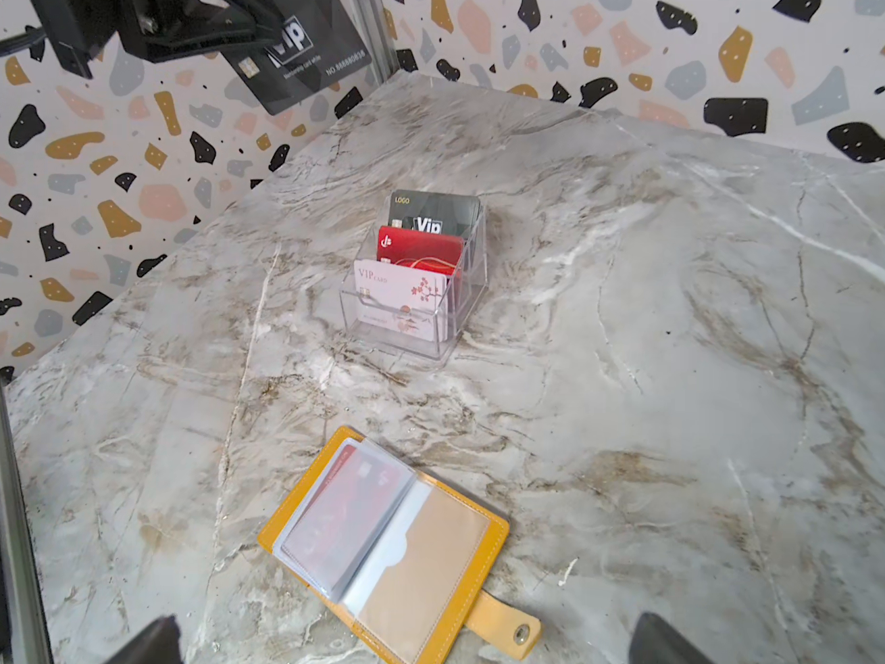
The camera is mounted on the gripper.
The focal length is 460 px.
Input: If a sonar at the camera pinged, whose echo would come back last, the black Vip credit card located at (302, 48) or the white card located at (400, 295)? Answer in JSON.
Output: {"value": "the white card"}
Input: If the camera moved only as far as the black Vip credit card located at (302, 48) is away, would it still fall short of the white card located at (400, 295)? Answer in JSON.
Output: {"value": "yes"}
